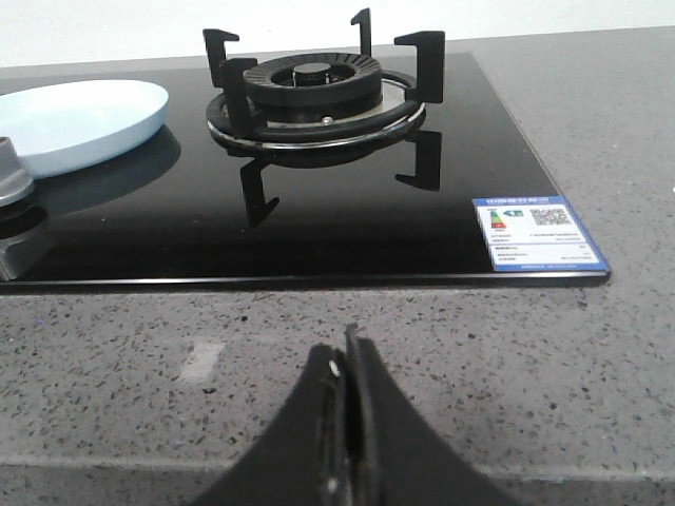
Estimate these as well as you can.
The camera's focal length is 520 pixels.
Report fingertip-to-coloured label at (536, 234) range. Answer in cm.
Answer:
roughly 16.3 centimeters
